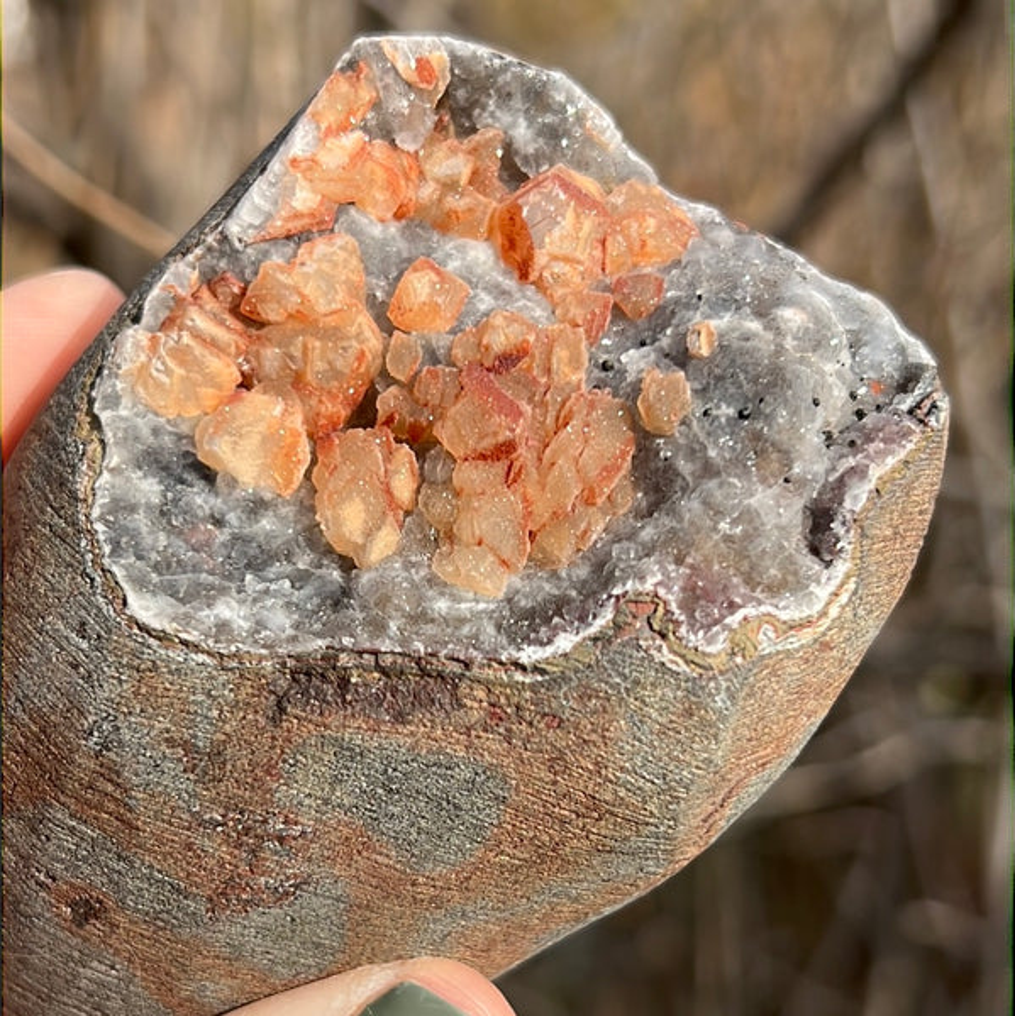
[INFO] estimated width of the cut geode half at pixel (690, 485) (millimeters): 70
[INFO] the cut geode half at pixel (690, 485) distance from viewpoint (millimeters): 139
